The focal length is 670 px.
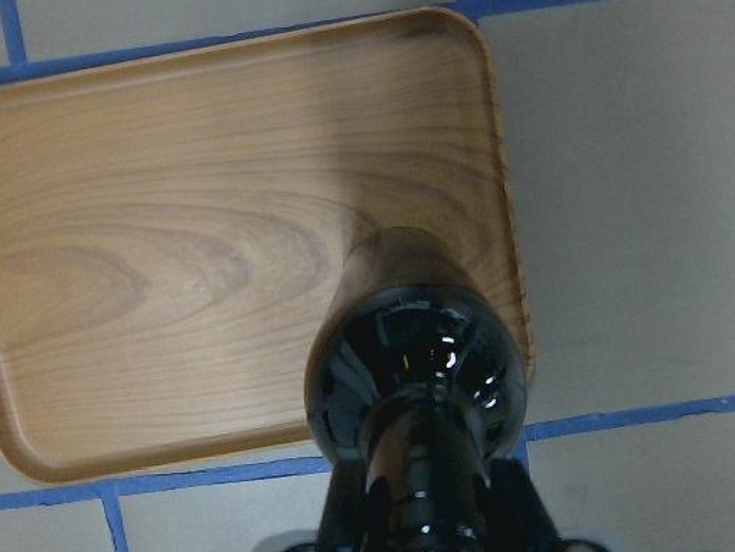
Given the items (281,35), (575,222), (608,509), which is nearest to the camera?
(281,35)

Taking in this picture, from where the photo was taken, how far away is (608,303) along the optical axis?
379 millimetres

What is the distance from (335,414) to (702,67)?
29.4 cm

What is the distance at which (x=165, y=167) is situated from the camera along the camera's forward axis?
36.4cm

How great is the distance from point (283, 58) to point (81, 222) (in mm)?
143

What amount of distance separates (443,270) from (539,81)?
0.178 meters

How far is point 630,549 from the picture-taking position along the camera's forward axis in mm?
407

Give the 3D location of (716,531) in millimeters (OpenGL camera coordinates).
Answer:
(212, -155, -405)

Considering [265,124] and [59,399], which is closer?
[265,124]

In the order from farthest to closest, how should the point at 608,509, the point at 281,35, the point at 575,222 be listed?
the point at 608,509 > the point at 575,222 > the point at 281,35

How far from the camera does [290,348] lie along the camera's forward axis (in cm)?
38.1

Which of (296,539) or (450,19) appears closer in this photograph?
(450,19)

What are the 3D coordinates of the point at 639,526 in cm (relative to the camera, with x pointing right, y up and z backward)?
(16.4, -15.2, -40.4)

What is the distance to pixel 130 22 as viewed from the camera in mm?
352

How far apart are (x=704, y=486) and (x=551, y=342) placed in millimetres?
131

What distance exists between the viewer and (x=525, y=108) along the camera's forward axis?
0.360m

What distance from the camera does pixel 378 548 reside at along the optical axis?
124 millimetres

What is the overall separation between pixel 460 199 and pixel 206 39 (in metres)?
0.161

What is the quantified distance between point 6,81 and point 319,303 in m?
0.207

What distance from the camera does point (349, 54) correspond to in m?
0.353

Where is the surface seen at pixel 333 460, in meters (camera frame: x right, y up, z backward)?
(-0.010, -0.055, -0.201)

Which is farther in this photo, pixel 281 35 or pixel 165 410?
pixel 165 410

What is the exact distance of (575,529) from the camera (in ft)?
1.327
